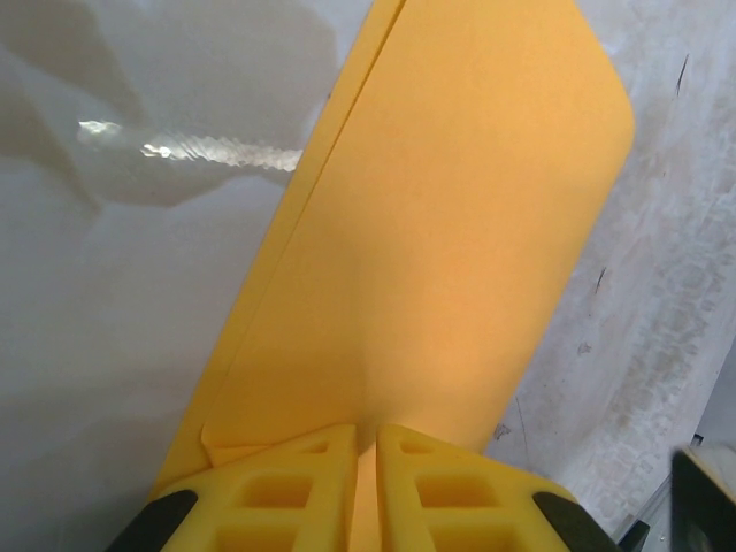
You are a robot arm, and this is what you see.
the spot at pixel (622, 87) range from camera (mm):
124
the sheet near (447, 230) camera distance (mm):
91
estimated 3D distance, the spot at pixel (208, 475) to the sheet near (447, 230) (mm):
61
farther target (the spot at pixel (208, 475), the spot at pixel (560, 420)):
spot at pixel (560, 420)
depth reading for the spot at pixel (560, 25) (mm):
96
the spot at pixel (358, 280) z distance from camera (mm):
79
